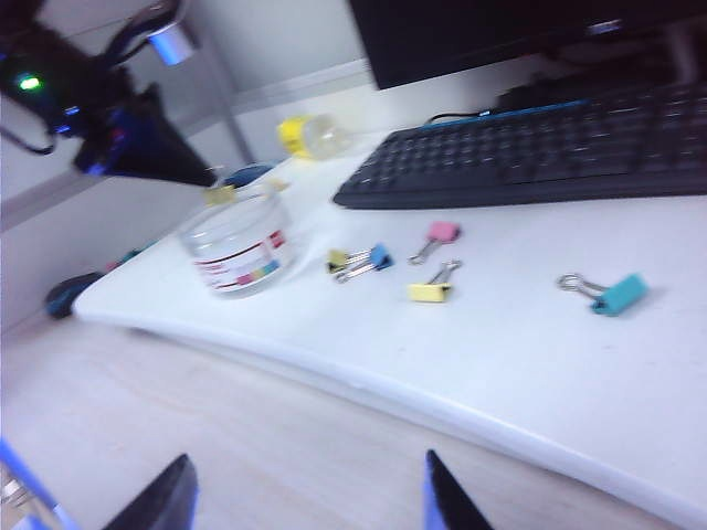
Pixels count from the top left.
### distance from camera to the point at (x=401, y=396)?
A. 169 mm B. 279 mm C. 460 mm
B.

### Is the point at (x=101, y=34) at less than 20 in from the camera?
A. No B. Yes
A.

